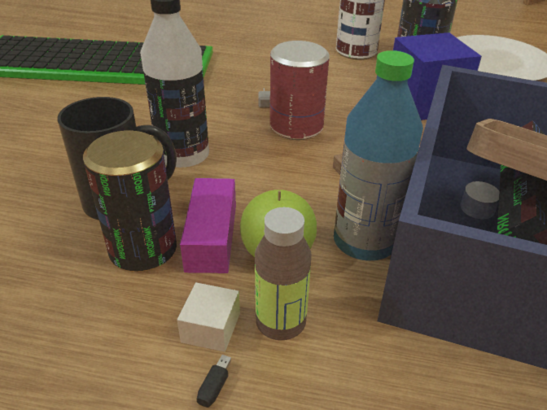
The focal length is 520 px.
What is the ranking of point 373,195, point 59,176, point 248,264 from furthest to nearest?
1. point 59,176
2. point 248,264
3. point 373,195

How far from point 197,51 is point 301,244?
0.286m

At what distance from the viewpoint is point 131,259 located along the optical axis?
19.51 inches

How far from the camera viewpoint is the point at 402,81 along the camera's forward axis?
1.393ft

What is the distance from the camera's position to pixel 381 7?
0.854 m

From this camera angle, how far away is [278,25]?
1016 millimetres

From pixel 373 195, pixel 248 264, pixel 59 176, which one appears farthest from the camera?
pixel 59 176

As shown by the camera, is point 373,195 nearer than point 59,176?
Yes

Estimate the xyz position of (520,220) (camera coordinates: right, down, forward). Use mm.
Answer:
(217, 14, 449)

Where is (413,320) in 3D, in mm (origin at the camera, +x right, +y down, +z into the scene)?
(122, 101, 449)

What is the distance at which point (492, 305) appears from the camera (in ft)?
1.335

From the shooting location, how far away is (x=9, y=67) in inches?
32.19

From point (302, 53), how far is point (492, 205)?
290 millimetres

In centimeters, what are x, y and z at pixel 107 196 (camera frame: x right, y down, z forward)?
(-13.9, -0.7, 45.0)

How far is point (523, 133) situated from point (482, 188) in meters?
0.084

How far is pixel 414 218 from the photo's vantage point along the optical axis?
0.392 metres

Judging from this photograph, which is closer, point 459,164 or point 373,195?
point 373,195

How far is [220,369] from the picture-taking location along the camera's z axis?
0.413 metres

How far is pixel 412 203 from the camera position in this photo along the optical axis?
40.6 cm

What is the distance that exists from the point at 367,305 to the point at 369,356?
0.182 ft

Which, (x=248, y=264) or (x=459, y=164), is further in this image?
(x=459, y=164)

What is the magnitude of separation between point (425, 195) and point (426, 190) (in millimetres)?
10

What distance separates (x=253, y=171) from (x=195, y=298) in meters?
0.233
